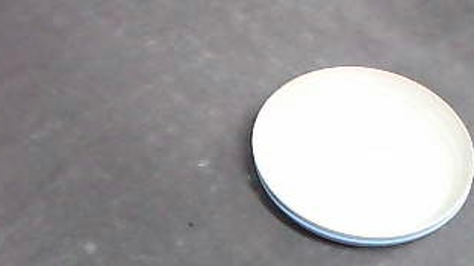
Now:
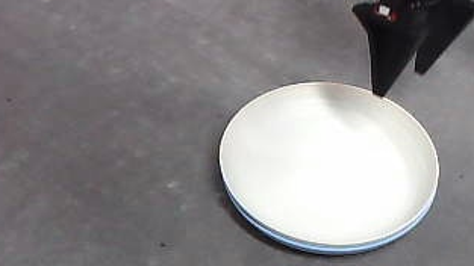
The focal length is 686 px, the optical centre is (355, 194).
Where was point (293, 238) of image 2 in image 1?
[321, 226]
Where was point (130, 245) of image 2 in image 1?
[159, 223]
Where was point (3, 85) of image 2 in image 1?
[39, 51]
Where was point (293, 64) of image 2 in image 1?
[331, 45]
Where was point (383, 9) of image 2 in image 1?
moved
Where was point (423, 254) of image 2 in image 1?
[453, 251]
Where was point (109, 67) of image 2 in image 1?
[146, 38]
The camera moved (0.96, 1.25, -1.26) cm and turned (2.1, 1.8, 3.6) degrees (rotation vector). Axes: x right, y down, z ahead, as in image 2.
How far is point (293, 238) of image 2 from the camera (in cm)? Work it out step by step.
Same point in image 1: (321, 226)
Lens distortion: small
Without the rotation = (321, 226) rotated by (-2.1, -1.8, -3.6) degrees = (302, 254)
Parallax in y = 254 - 238 = 16 px
Pixels from centre = 254 - 194 = 60 px
Depth = (focal length * move down - pixels from centre * move ahead) / parallax = (686 * 1.25 - 60 * (-1.26)) / 16 = (857.5 - (-75.6)) / 16 = 933.1 / 16 = 58.3 cm
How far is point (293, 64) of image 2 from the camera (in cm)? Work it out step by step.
Same point in image 1: (331, 45)
Lens distortion: small
Without the rotation = (331, 45) rotated by (-2.1, -1.8, -3.6) degrees = (301, 73)
Parallax in y = 73 - 64 = 9 px, too small to triangulate
Depth ≈ 76.4 cm
